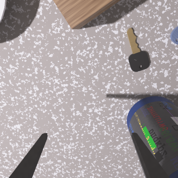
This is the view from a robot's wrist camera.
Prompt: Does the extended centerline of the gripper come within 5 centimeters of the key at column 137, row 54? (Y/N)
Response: N.

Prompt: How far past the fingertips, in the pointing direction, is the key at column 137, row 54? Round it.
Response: 7 centimeters.

